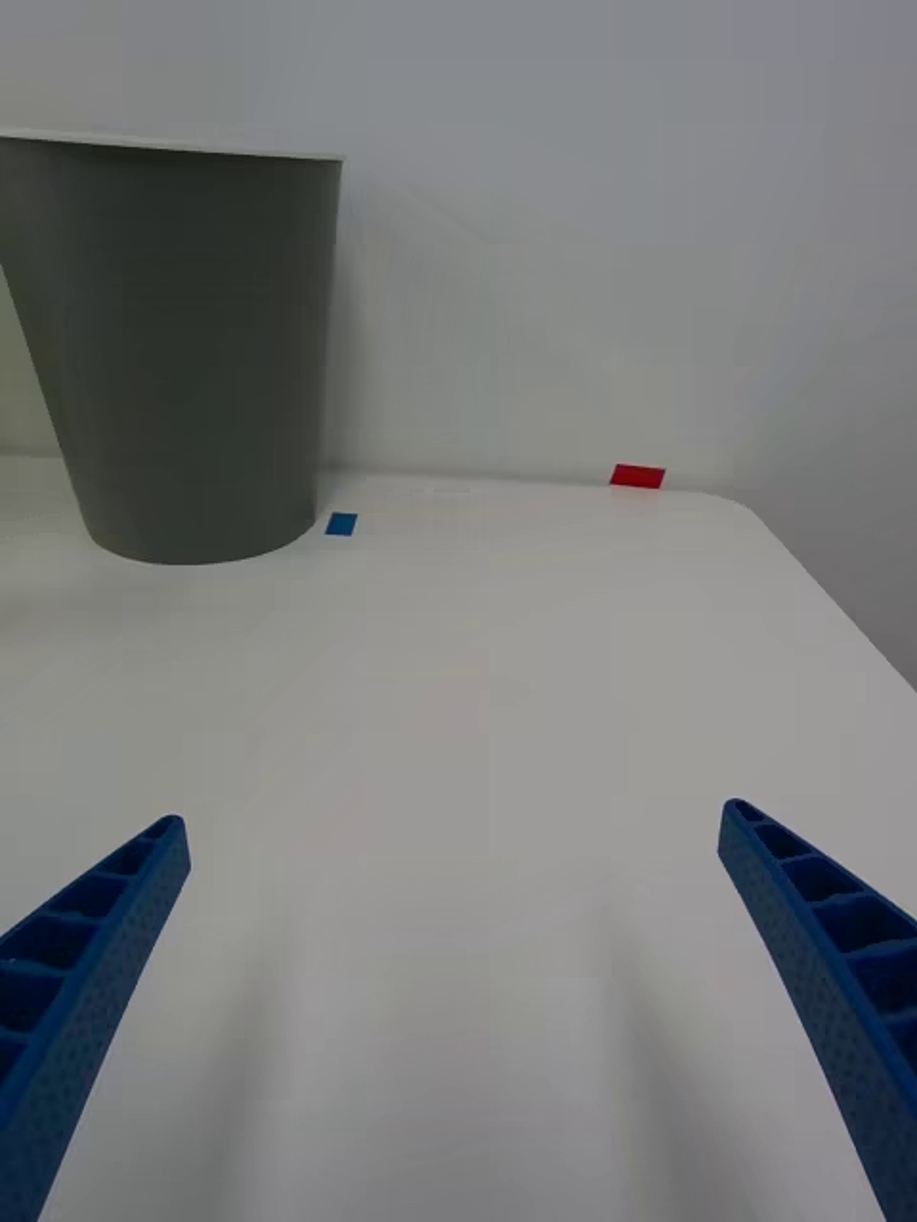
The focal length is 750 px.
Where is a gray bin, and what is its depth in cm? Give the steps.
Pixel: (176, 350)
Edge pixels: (141, 559), (170, 151)
Span in pixels = √((170 − 141)² + (559 − 151)²) = 409 px
True span ≈ 22.9 cm
Distance = focal length × true span / span in pixels = 750 × 22.9 / 409 = 42.0 cm
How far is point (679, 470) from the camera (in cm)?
64.3
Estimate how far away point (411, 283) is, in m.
0.554
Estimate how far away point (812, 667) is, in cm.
42.2
